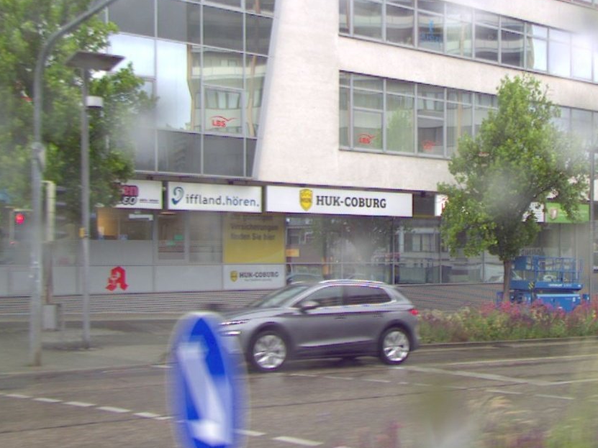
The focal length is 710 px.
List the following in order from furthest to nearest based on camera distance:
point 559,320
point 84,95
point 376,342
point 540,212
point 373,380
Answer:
point 540,212
point 559,320
point 84,95
point 376,342
point 373,380

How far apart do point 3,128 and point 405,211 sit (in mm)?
16616

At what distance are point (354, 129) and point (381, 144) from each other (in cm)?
127

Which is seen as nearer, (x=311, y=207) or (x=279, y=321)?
(x=279, y=321)

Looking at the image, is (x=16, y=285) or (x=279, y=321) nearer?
(x=279, y=321)

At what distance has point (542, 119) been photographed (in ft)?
87.6

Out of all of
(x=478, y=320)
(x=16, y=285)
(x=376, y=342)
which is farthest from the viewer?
(x=16, y=285)

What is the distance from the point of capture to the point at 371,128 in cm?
2903

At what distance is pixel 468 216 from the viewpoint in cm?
2591

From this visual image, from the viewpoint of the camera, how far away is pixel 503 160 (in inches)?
997

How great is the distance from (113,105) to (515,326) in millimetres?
12323

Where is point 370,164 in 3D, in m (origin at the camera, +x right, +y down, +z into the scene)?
(2.90, -2.28, 28.45)

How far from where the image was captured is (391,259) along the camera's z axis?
30857mm

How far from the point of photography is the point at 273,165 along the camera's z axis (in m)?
26.3

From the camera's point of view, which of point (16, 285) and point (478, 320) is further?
point (16, 285)

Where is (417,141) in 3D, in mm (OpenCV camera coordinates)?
(5788, -3840, 34449)

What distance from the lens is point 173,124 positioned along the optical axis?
24.5 m

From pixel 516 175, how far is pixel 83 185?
49.5ft

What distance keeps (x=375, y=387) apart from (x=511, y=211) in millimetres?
18493

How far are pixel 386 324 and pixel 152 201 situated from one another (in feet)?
41.6

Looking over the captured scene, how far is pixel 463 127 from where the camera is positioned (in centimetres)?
3139

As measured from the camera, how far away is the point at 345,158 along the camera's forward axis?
27807 millimetres

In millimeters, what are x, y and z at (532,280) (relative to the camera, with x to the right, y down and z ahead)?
(9225, 2129, 27555)
